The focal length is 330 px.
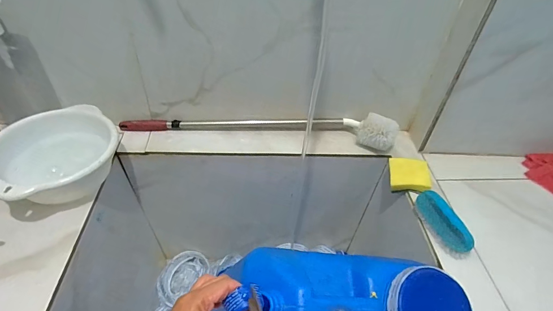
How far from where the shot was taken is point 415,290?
0.459 m

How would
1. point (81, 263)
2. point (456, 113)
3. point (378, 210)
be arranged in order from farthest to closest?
point (378, 210)
point (456, 113)
point (81, 263)

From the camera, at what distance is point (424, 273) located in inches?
18.55

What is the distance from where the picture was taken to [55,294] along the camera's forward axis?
1.559ft

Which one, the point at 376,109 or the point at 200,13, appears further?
the point at 376,109

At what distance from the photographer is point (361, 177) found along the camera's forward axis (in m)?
0.809

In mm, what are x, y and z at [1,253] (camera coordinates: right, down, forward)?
(-421, 149, 509)

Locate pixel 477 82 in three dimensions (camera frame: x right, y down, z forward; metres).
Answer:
(0.381, -0.138, 0.629)

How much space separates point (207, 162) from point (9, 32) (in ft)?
1.377

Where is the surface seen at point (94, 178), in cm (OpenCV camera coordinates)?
(-33.0, 4.2, 60.3)

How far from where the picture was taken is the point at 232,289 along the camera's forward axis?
0.322m

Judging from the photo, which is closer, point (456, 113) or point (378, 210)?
point (456, 113)

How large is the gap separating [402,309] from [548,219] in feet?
1.325

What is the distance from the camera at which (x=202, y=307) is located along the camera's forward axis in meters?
0.301

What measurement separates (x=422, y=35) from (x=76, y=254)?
73.1 cm

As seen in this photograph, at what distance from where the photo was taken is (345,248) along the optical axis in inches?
36.97

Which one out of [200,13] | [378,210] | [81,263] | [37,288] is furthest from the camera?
[378,210]

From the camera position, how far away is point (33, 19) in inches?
23.14

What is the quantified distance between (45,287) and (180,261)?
451 millimetres

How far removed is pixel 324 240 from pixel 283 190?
0.827 ft

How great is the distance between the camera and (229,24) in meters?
0.616

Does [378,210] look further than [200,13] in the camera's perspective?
Yes

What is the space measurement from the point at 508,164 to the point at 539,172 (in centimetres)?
5.6
